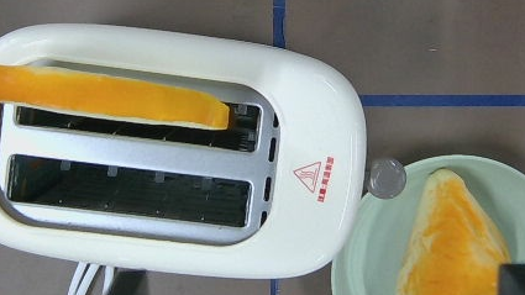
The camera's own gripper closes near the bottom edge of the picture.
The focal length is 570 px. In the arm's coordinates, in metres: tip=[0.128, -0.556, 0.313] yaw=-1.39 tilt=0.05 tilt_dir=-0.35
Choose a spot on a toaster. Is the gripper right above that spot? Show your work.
Toaster: at (253, 198)
Spot straight below the gripper: (293, 167)
Offset right in the picture ≈ -0.021 m
Offset up in the picture ≈ -0.017 m
Picture right, in the arm's axes = (cos(yaw), sin(yaw)) = (cos(-1.39), sin(-1.39)) = (0.180, -0.984)
Picture up, in the arm's axes = (-sin(yaw), cos(yaw)) = (0.984, 0.180)
Move = offset right × picture right + offset up × picture up = -0.021 × (0.180, -0.984) + (-0.017) × (0.984, 0.180) = (-0.021, 0.018) m
Goal = tip + move = (0.128, -0.556) + (-0.021, 0.018) = (0.107, -0.538) m
Length of the move = √((-0.021)² + 0.018²) = 0.028 m
Lined up (within 0.02 m)? 0.028 ≥ 0.02, so no
